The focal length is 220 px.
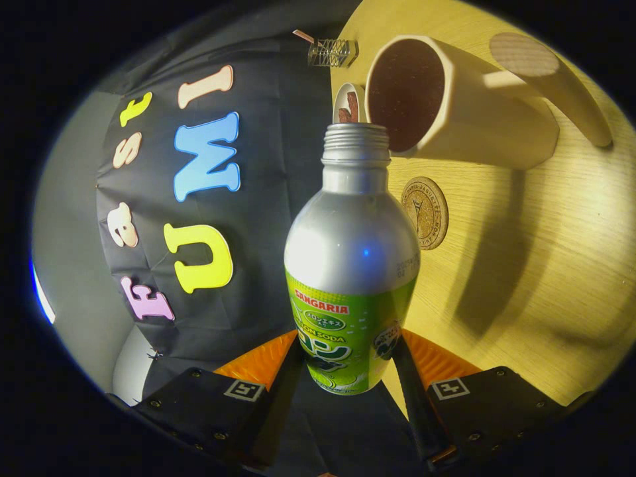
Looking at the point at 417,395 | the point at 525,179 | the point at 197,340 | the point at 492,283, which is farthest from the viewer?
the point at 197,340

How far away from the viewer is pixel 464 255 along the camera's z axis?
0.576 feet

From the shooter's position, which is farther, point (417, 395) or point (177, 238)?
point (177, 238)

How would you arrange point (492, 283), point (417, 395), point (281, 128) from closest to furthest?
1. point (417, 395)
2. point (492, 283)
3. point (281, 128)

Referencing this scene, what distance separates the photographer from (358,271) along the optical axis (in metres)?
0.076

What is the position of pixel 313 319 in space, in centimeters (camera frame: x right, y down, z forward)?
(-0.3, 4.2, 9.3)

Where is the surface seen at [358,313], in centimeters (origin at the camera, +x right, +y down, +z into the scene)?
(1.6, 3.5, 8.3)

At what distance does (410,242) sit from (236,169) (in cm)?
74.5

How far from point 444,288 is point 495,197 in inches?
5.38

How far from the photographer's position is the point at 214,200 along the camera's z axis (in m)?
0.717

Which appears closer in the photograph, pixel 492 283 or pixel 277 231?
pixel 492 283

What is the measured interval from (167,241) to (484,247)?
98.6 cm

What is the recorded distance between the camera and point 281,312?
0.831 m

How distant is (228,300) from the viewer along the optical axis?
2.650 feet

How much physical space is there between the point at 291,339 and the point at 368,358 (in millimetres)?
55

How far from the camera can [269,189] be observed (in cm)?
71.3

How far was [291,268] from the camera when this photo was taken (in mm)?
91

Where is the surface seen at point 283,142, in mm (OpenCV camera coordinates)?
(-130, -377, 673)

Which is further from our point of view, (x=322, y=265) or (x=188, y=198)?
(x=188, y=198)

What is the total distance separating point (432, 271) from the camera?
23.4 cm

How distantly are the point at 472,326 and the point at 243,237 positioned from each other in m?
0.733

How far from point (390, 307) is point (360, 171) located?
0.217 ft

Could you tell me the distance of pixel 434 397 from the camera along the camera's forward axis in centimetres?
5.2
